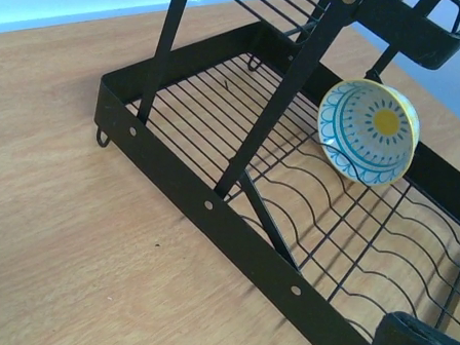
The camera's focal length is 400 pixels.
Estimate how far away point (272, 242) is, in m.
0.355
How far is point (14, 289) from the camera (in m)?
0.303
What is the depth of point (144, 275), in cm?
34.0
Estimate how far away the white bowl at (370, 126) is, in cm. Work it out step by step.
True size ≈ 11.3 cm
Edges: (350, 178), (382, 85)
Size in the image = √((382 − 350)² + (178 − 85)²) = 98 px
Depth = focal length × true size ÷ size in the image = 400 × 11.3 ÷ 98 = 46.1 cm
